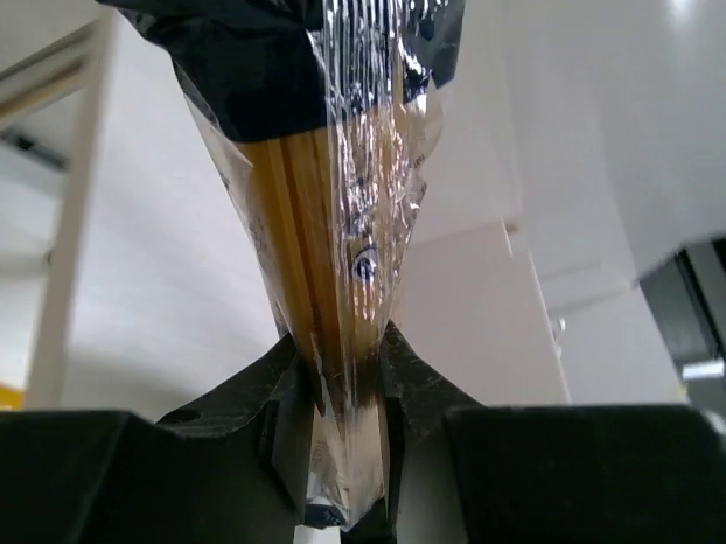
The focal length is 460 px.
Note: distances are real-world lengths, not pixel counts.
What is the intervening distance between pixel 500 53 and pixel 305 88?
1.744ft

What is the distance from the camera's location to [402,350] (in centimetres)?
11.1

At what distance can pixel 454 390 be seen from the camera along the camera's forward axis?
0.086m

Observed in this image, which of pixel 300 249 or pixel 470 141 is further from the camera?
pixel 470 141

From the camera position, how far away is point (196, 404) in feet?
0.263

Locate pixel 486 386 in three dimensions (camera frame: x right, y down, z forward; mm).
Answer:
(234, 219, 863)

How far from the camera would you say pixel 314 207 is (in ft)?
0.291

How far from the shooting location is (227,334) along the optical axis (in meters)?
0.233

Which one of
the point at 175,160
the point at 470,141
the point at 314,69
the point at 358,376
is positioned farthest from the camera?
the point at 470,141

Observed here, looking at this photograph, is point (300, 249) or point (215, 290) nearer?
point (300, 249)

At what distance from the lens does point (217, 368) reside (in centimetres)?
21.9

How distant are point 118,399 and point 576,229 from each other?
103.4cm

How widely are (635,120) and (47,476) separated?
830 millimetres

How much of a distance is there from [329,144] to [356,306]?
39 millimetres

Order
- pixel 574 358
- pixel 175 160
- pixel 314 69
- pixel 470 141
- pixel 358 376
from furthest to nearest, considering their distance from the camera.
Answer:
pixel 574 358, pixel 470 141, pixel 175 160, pixel 358 376, pixel 314 69

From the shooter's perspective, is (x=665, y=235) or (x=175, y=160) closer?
(x=175, y=160)

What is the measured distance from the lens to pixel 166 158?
0.223 meters

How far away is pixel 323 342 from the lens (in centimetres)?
10.8

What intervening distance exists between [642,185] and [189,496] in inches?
40.18

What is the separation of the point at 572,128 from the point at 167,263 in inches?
26.09

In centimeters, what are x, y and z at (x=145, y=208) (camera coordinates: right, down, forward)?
(-9.6, -2.8, 20.1)

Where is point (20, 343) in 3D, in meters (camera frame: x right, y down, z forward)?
(-0.346, 0.073, 0.455)

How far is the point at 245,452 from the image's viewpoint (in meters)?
0.062
